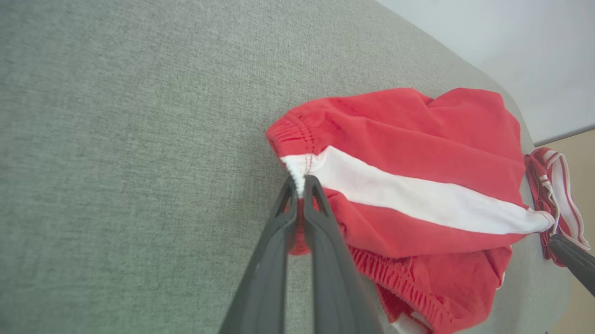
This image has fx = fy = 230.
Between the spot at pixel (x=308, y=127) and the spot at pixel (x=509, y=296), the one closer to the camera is the spot at pixel (x=308, y=127).
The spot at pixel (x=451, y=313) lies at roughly 14.3cm from the camera.
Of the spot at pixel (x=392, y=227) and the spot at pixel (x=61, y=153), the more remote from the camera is the spot at pixel (x=392, y=227).
